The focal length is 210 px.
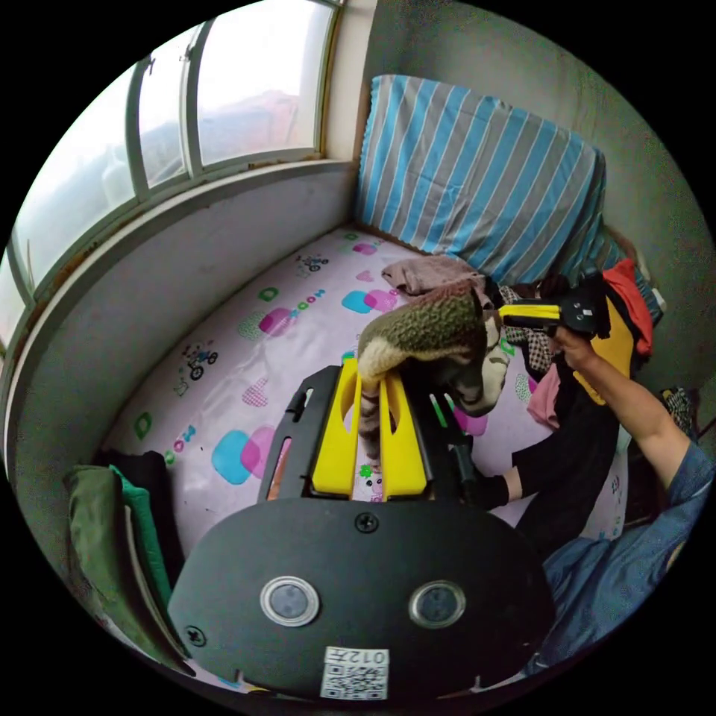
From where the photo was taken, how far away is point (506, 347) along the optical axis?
29.88 inches

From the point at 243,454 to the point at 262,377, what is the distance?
234 mm

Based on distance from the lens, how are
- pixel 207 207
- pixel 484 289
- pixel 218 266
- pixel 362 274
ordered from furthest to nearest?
pixel 362 274
pixel 484 289
pixel 218 266
pixel 207 207

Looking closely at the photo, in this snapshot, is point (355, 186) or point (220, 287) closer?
point (220, 287)

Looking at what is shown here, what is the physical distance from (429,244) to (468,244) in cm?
21.5

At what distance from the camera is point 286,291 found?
0.81 meters

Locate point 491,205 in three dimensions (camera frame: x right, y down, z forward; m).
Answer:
(0.596, -0.721, 0.678)

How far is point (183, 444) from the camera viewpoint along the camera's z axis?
45.3 centimetres

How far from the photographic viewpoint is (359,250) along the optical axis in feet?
3.43

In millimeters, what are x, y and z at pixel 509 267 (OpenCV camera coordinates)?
(745, -488, 835)

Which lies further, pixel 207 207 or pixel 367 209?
pixel 367 209

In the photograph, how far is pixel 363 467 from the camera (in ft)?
1.60

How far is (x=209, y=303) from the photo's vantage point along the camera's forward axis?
2.292 ft

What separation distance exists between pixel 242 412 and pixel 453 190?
1239mm

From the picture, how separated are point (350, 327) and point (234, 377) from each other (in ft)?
1.40

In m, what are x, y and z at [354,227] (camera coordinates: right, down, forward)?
(-0.039, -0.884, 1.199)

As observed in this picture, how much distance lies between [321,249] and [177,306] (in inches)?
29.65

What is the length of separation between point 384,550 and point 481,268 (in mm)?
1226

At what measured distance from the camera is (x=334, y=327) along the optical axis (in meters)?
0.73

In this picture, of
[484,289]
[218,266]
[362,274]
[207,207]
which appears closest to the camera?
[207,207]

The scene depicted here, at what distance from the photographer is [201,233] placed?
19.87 inches

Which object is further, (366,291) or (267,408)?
(366,291)

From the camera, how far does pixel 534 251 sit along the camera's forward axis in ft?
2.29
